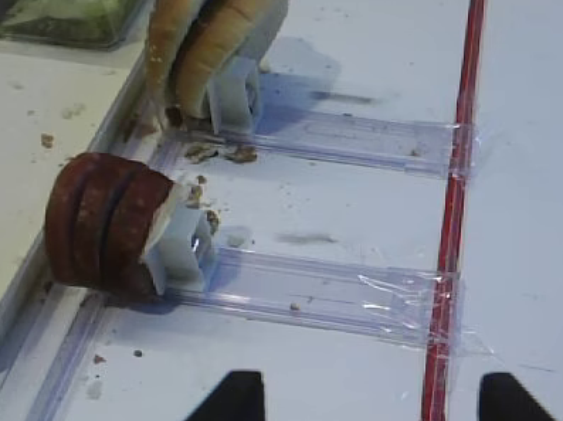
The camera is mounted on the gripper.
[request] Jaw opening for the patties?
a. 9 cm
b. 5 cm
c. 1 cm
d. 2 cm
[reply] b
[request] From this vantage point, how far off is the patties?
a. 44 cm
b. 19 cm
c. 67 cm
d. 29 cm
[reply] d
